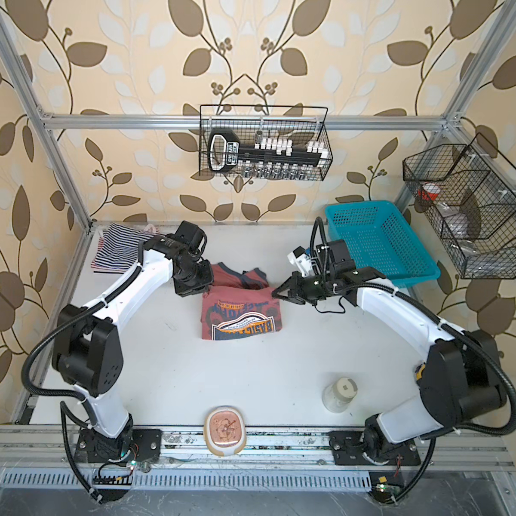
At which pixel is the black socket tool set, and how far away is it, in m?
(268, 158), 0.845 m
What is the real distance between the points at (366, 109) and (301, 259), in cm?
49.5
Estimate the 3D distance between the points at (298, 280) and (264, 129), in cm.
46.9
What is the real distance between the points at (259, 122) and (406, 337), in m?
0.680
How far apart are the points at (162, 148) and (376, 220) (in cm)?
81.3
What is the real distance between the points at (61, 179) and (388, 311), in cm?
104.2
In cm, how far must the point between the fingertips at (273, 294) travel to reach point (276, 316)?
7.1
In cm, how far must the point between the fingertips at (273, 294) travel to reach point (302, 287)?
10.6
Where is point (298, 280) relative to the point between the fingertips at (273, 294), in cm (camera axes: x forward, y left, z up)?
-8.7, -4.4, 4.5
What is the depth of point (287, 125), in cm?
92.2
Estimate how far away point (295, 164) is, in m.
0.872
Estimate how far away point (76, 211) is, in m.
1.201
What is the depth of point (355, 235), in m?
1.194
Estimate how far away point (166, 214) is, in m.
1.233
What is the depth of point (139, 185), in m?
1.133
